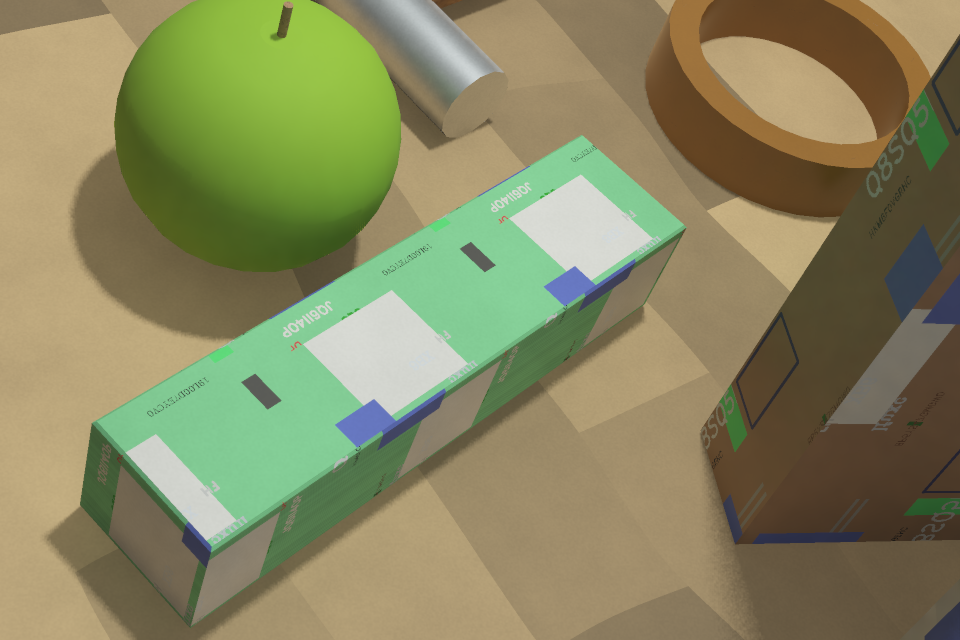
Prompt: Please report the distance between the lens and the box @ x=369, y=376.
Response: 39.6 centimetres

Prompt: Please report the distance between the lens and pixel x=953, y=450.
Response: 41.8 centimetres

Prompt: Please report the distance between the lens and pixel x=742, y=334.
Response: 49.1 centimetres

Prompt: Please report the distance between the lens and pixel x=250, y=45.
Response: 40.9 centimetres

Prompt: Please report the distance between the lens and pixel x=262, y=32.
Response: 41.2 centimetres

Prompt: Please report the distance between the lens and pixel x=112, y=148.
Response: 46.9 centimetres

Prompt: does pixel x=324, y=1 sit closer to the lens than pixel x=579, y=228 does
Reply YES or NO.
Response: NO

